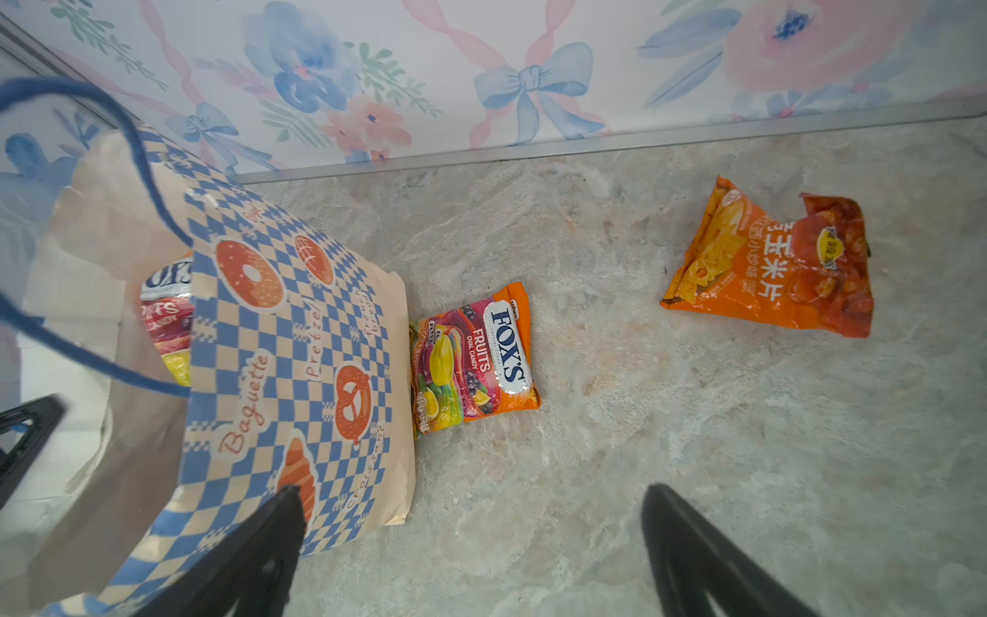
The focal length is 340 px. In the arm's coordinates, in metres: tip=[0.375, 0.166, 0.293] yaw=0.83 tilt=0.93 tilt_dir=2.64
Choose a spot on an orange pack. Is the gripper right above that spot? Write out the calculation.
Orange pack: at (471, 345)
Spot straight below the gripper: (548, 483)
Offset right in the image ≈ -0.067 m
Offset up in the image ≈ 0.126 m
Image right, in the arm's axes = (cos(yaw), sin(yaw)) = (cos(0.83), sin(0.83)) = (0.675, 0.738)
Image up, in the arm's axes = (-sin(yaw), cos(yaw)) = (-0.738, 0.675)
Move = offset right × image right + offset up × image up = -0.067 × (0.675, 0.738) + 0.126 × (-0.738, 0.675) = (-0.138, 0.036) m
Goal = tip + move = (0.375, 0.166) + (-0.138, 0.036) = (0.237, 0.202) m
Distance to move = √((-0.138)² + 0.036²) = 0.143 m
Lined up (within 0.02 m)? 0.143 ≥ 0.02, so no
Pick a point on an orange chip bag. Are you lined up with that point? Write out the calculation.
Orange chip bag: at (766, 271)
Spot straight below the gripper: (548, 483)
Offset right in the image ≈ 0.202 m
Offset up in the image ≈ 0.152 m
Image right, in the arm's axes = (cos(yaw), sin(yaw)) = (cos(0.83), sin(0.83)) = (0.675, 0.738)
Image up, in the arm's axes = (-sin(yaw), cos(yaw)) = (-0.738, 0.675)
Move = offset right × image right + offset up × image up = 0.202 × (0.675, 0.738) + 0.152 × (-0.738, 0.675) = (0.024, 0.252) m
Goal = tip + move = (0.375, 0.166) + (0.024, 0.252) = (0.399, 0.418) m
Distance to move = √(0.024² + 0.252²) = 0.253 m
Lined up (within 0.02 m)? 0.253 ≥ 0.02, so no
